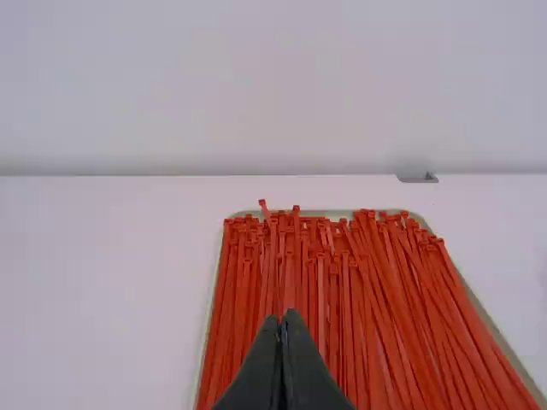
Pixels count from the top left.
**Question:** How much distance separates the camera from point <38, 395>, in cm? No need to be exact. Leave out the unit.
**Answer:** 25

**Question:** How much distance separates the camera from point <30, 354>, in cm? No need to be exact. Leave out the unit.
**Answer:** 28

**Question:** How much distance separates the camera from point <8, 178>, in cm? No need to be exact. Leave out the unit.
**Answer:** 54

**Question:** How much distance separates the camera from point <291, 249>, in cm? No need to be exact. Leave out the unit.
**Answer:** 38

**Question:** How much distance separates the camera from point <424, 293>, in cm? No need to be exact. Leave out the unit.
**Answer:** 33

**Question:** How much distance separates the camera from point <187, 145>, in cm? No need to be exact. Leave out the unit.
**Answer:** 56

